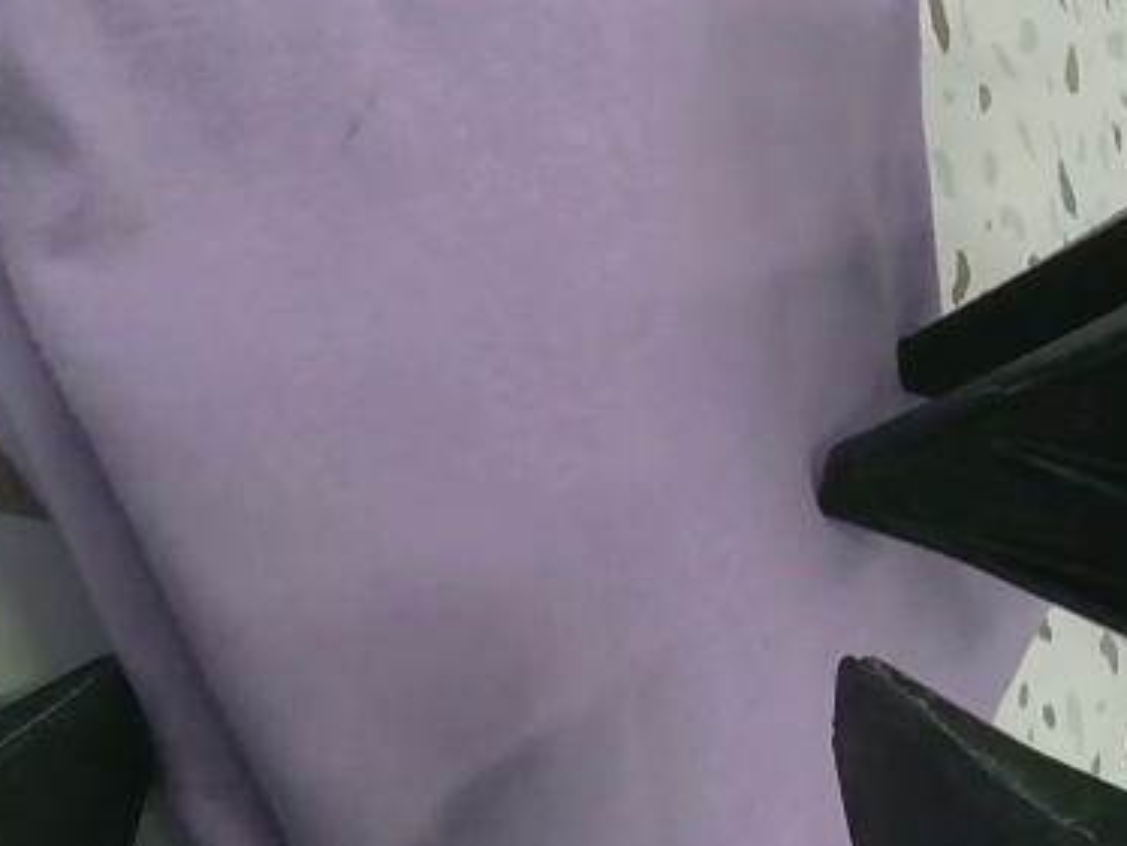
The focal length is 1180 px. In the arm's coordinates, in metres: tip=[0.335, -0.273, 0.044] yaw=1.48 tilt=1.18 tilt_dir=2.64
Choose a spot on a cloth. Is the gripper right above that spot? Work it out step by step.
Cloth: at (402, 203)
Spot straight below the gripper: (438, 685)
Gap right in the image ≈ -0.012 m
Gap up in the image ≈ 0.062 m
Image right, in the arm's axes = (cos(yaw), sin(yaw)) = (cos(1.48), sin(1.48)) = (0.091, 0.996)
Image up, in the arm's axes = (-sin(yaw), cos(yaw)) = (-0.996, 0.091)
Move = gap right × image right + gap up × image up = -0.012 × (0.091, 0.996) + 0.062 × (-0.996, 0.091) = (-0.063, -0.006) m
Goal = tip + move = (0.335, -0.273) + (-0.063, -0.006) = (0.272, -0.279) m
Distance to move = √((-0.063)² + (-0.006)²) = 0.063 m
Lined up (within 0.02 m)? 0.063 ≥ 0.02, so no
